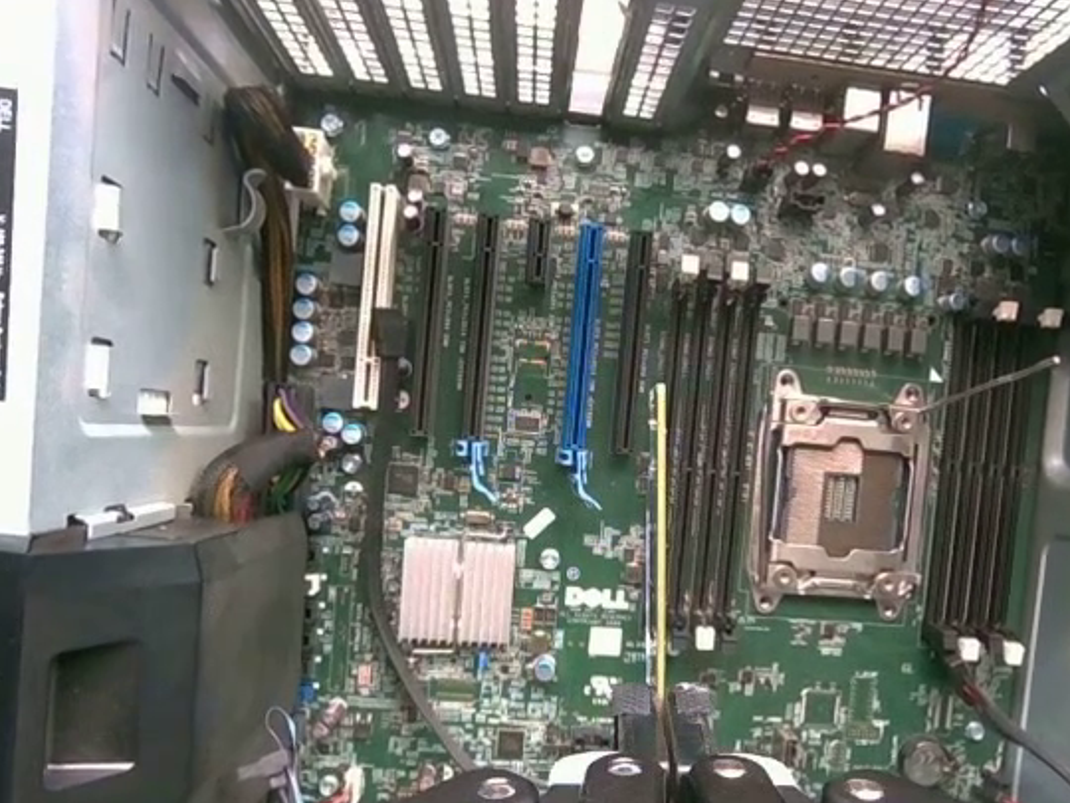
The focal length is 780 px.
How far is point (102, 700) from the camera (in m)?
0.18
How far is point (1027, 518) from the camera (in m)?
0.34
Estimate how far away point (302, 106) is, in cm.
30.2
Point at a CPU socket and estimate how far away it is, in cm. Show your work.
Pixel: (841, 468)
Endpoints: (832, 596), (844, 402)
Size in pixels = √((844 − 832)² + (596 − 402)²) = 194 px
Real size ≈ 8.2 cm
Depth = focal length × real size ÷ size in pixels = 780 × 8.2 ÷ 194 = 33.0 cm
